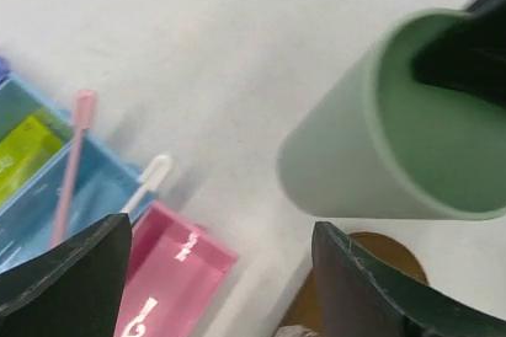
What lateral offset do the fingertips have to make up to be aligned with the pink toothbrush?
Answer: 0.104 meters left
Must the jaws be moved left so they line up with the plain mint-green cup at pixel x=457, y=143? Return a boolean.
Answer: false
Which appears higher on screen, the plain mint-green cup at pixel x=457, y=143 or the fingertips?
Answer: the plain mint-green cup at pixel x=457, y=143
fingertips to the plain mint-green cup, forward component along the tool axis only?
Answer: 0.079 meters
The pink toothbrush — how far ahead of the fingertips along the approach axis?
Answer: 0.177 meters
